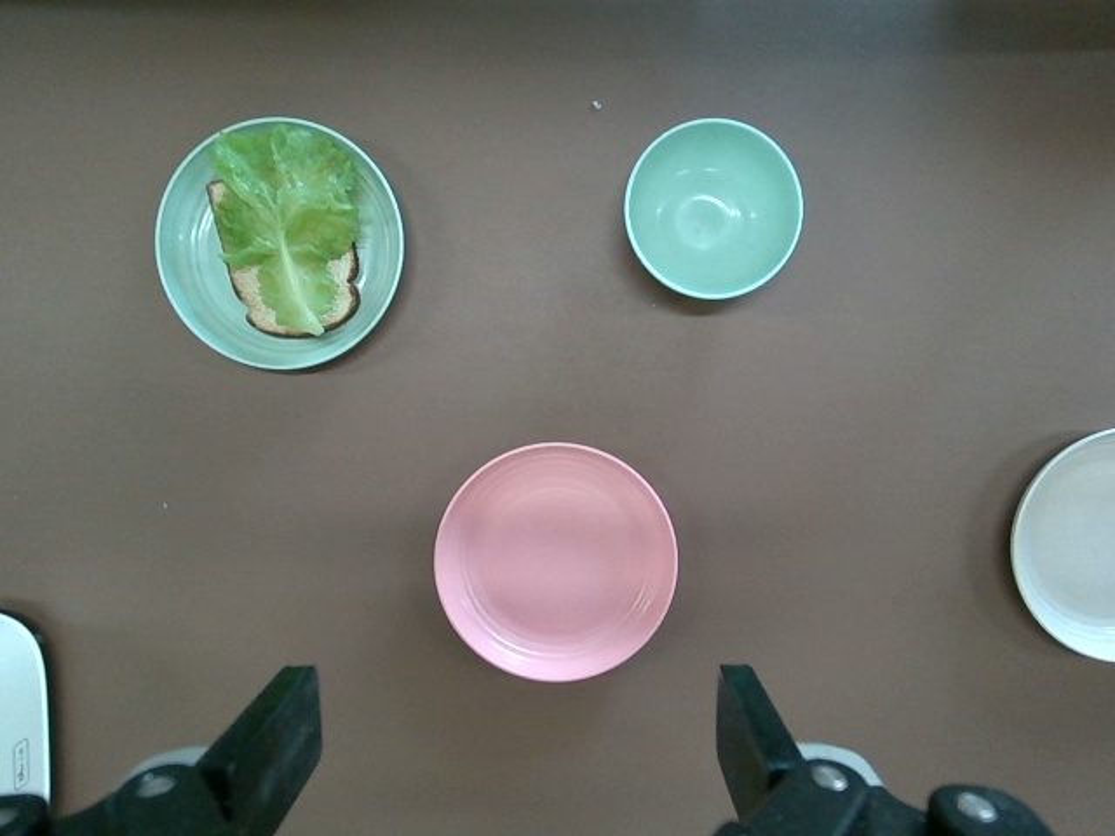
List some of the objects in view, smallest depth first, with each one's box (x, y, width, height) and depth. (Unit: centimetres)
green lettuce leaf: [211, 125, 148, 209], 52.8 cm
green bowl: [624, 118, 179, 182], 54.7 cm
bread slice: [207, 181, 154, 157], 54.7 cm
green plate: [155, 117, 249, 254], 55.2 cm
white plate: [1012, 428, 103, 234], 55.3 cm
pink plate: [436, 442, 242, 239], 57.4 cm

